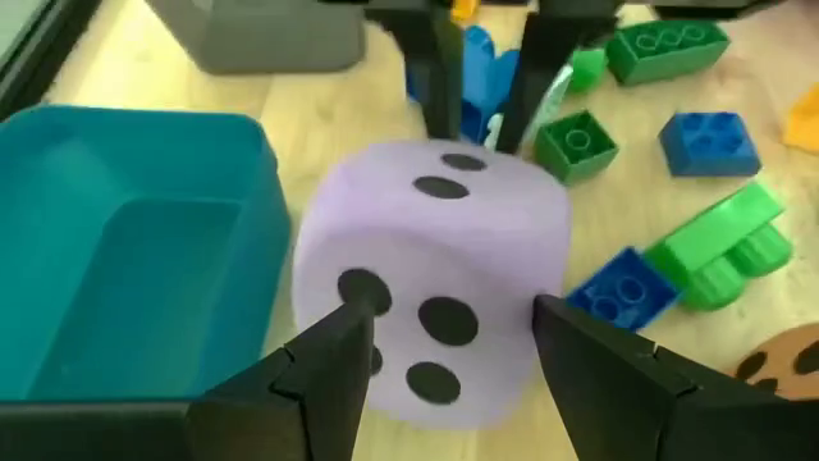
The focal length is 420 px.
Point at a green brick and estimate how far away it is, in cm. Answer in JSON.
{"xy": [576, 149], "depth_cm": 22.3}
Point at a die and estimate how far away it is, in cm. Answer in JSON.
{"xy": [433, 236], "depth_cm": 9.9}
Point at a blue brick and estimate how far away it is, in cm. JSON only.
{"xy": [627, 293], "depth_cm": 19.0}
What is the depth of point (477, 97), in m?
0.226
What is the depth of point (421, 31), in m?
0.151
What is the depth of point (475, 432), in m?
0.185
